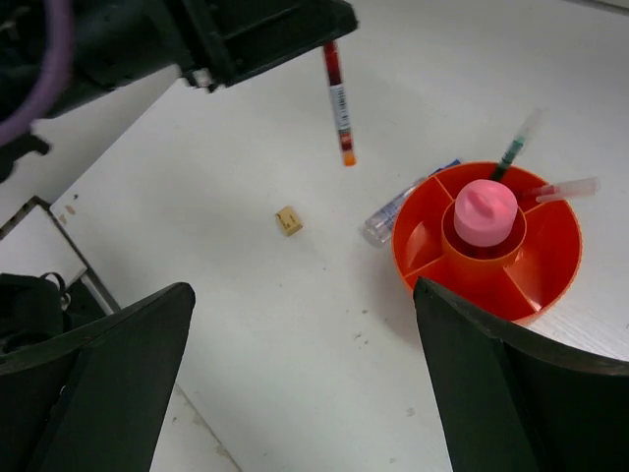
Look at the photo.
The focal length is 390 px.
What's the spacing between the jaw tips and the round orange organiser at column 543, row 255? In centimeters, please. 29.7
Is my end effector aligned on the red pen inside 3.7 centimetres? yes
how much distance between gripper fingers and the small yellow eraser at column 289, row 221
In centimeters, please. 33.7
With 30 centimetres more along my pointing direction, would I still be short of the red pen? no
